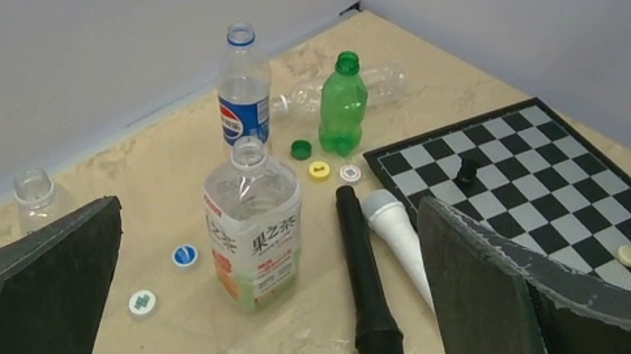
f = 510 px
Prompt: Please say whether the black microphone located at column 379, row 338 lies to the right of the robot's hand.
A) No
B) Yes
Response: B

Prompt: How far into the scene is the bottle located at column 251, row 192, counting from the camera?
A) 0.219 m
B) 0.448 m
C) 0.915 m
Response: B

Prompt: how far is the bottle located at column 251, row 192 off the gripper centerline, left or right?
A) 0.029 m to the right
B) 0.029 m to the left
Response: B

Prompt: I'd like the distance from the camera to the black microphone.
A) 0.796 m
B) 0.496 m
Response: B

